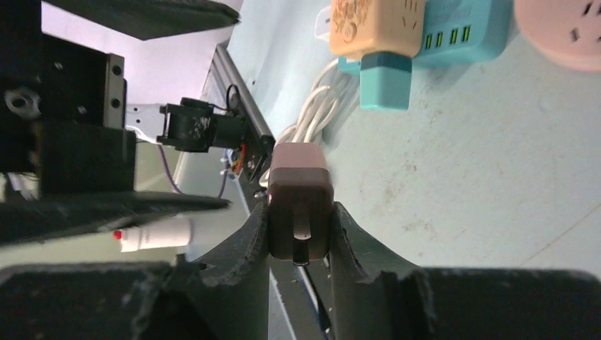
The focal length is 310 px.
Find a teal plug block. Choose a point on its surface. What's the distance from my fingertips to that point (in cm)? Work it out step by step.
Where the fingertips would meet: at (301, 207), depth ≈ 14.9 cm
Teal plug block: at (385, 77), depth ≈ 24.2 cm
Ahead = object depth - fingertip depth = 24.2 - 14.9 = 9.3 cm
Right of the fingertips ≈ 6.6 cm
Down from the fingertips ≈ -9.2 cm
Straight-line distance = √(ahead² + right² + down²) = √(9.3² + 6.6² + (-9.2)²) = 14.7 cm
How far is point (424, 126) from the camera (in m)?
0.283
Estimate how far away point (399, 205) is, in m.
0.299
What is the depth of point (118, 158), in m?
0.180
